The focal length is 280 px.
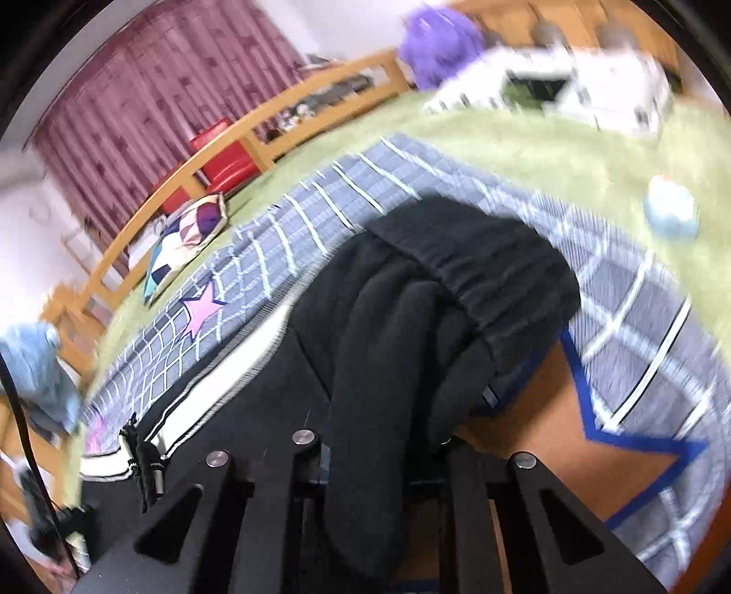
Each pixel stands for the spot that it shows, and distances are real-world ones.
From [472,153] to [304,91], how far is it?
33.66 inches

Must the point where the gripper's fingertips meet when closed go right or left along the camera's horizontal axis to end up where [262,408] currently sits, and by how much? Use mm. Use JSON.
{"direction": "left", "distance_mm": 76}

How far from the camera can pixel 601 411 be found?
9.8cm

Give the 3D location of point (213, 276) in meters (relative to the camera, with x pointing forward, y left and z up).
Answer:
(0.400, 0.253, 0.056)

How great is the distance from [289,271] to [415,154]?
0.754 ft

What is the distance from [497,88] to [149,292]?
3.514 feet

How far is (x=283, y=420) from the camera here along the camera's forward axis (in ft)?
0.539

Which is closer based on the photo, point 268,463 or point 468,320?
point 268,463

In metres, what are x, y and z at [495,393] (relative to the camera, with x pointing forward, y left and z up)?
(0.134, -0.065, -0.043)

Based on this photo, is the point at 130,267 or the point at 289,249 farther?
the point at 130,267

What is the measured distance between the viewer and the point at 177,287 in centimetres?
60.7

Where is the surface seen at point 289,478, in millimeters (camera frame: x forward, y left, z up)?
(62, 21, -43)

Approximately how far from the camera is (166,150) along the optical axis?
5.021 feet

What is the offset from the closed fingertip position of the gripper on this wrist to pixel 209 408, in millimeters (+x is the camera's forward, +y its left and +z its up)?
(71, 138, -45)

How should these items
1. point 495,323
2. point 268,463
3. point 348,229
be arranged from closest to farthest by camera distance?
point 268,463 → point 495,323 → point 348,229

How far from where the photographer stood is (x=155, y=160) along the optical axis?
5.032 feet

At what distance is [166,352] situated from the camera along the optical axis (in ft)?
1.206

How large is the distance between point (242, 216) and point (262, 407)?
0.646 metres

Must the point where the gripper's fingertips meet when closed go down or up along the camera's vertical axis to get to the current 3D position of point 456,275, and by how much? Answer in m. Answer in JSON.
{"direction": "up", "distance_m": 0.049}

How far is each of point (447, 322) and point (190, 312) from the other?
442 millimetres

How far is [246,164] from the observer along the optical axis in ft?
5.090

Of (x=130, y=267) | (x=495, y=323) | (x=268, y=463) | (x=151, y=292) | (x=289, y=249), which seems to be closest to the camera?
(x=268, y=463)

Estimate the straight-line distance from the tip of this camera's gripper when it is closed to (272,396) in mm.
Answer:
86

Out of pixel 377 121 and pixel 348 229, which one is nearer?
pixel 348 229

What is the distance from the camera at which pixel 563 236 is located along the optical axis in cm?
16.6

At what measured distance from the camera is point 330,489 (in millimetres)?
66

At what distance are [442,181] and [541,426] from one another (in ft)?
0.880
